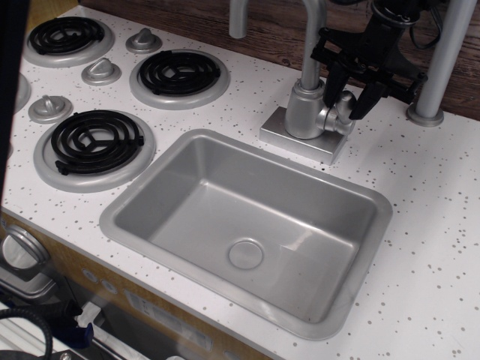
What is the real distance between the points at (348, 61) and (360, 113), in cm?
5.2
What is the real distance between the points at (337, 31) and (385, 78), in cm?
6.0
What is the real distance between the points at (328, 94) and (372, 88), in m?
0.043
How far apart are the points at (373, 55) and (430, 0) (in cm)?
6.2
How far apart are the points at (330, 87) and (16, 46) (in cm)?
33.5
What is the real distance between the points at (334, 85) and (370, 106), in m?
0.038
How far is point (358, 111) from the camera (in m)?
0.431
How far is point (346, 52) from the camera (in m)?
0.413
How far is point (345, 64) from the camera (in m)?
0.408
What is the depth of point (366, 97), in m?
0.416
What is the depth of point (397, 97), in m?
0.412
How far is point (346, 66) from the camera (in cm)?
41.2
